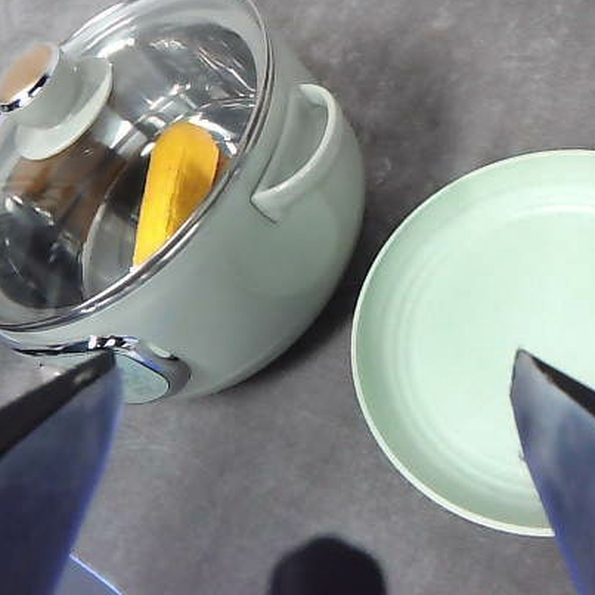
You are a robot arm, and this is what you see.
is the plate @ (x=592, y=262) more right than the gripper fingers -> yes
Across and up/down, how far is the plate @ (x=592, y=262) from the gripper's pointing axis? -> Shift 146 mm to the right and 67 mm down.
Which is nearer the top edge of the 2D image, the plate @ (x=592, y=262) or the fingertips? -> The plate @ (x=592, y=262) is closer to the top edge than the fingertips.
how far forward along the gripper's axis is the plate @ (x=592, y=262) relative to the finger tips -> 209 mm or so.
